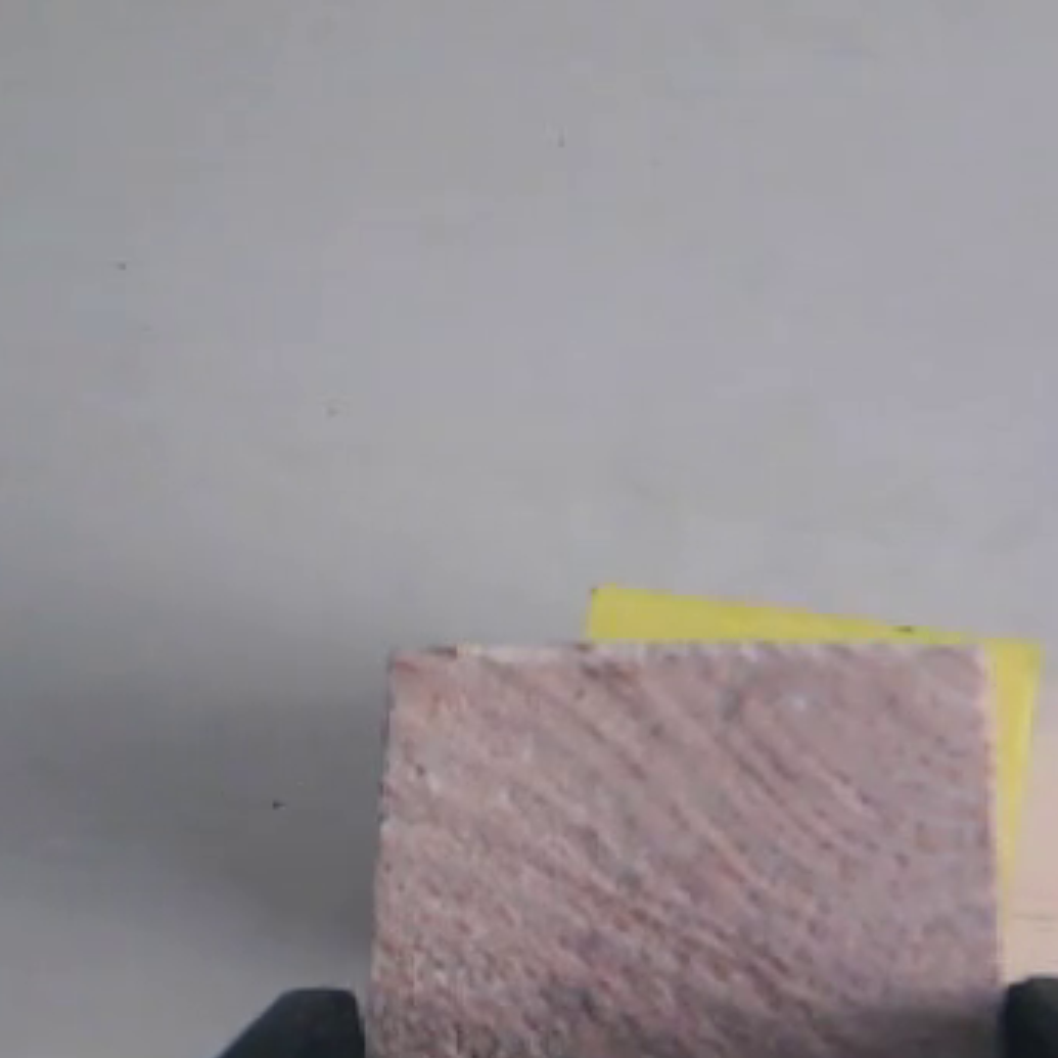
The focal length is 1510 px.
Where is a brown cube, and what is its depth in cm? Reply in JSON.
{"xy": [682, 1010], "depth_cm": 10.9}
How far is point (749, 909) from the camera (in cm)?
11.0
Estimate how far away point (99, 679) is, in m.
0.38
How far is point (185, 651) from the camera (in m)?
0.38
